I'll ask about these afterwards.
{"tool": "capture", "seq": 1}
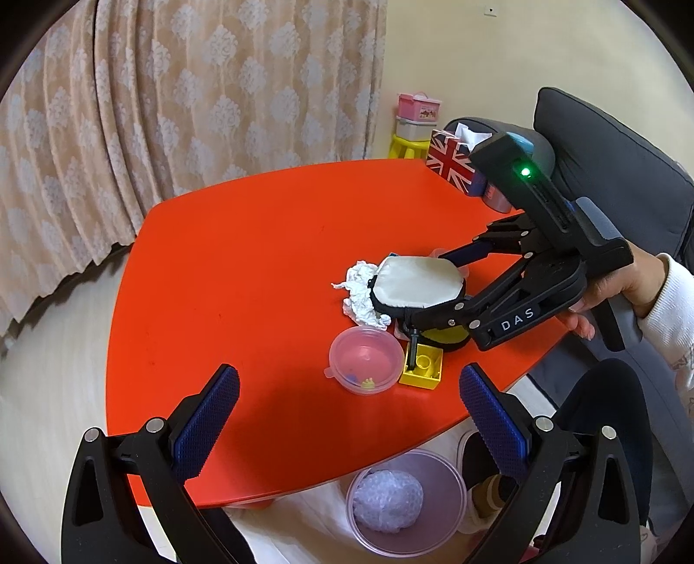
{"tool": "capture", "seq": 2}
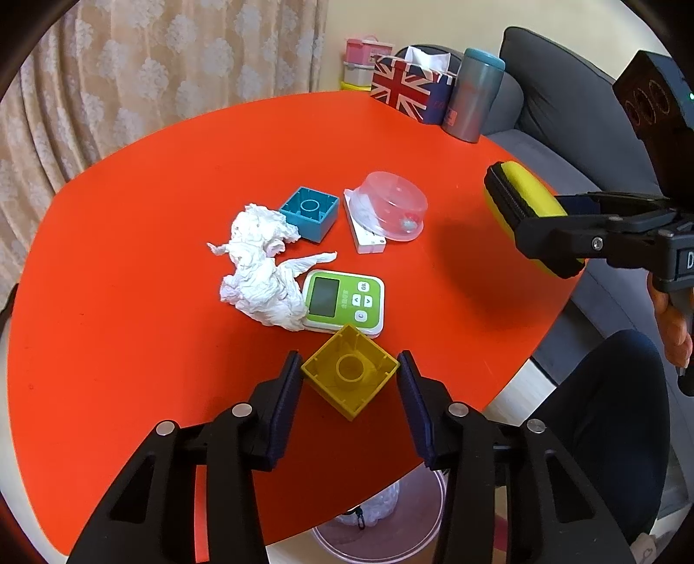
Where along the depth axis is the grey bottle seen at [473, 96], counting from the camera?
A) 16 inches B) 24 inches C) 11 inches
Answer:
C)
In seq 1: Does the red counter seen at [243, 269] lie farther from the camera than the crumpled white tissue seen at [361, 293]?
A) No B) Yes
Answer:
B)
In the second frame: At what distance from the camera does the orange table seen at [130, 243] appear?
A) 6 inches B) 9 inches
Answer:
A)
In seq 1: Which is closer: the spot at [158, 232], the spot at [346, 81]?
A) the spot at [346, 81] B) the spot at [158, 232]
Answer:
B)
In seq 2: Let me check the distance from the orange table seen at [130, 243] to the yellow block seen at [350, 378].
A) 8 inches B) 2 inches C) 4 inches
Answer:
A)
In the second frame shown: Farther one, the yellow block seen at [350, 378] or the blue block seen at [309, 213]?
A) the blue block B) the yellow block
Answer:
A)
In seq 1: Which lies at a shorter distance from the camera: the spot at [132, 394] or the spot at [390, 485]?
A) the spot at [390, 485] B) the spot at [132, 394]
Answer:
B)
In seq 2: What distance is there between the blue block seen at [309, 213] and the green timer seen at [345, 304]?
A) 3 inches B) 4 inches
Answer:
A)
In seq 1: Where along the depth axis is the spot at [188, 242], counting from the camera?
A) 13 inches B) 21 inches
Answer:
A)
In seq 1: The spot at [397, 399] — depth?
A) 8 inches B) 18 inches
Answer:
A)
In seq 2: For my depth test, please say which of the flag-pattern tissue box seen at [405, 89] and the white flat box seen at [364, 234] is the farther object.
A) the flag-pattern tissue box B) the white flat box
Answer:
A)
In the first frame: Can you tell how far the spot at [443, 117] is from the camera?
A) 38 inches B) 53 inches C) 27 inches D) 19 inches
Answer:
B)
